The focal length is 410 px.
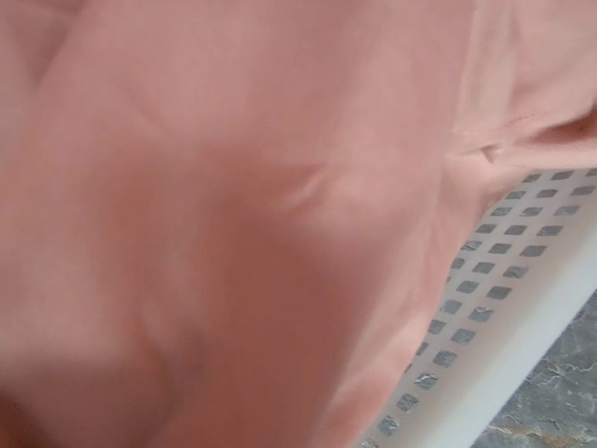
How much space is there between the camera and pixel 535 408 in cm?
28.2

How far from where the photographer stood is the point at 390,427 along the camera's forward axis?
0.160 meters

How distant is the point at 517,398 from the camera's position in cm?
28.0

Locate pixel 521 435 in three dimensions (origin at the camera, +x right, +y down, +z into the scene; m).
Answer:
(0.124, 0.116, 0.277)

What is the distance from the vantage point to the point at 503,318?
169 mm

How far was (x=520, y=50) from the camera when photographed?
138 mm

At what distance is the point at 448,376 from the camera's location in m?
0.164

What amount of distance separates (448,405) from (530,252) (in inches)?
2.58

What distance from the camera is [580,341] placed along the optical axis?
0.969 ft

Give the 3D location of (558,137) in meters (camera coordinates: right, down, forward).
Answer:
(0.080, -0.026, 0.160)

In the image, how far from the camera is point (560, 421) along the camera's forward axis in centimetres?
28.5

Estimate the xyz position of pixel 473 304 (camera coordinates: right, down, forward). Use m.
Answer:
(0.064, 0.030, 0.181)

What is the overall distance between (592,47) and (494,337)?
0.089 metres

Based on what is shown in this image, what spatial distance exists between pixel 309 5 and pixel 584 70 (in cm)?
9.6

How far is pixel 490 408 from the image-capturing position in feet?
0.514
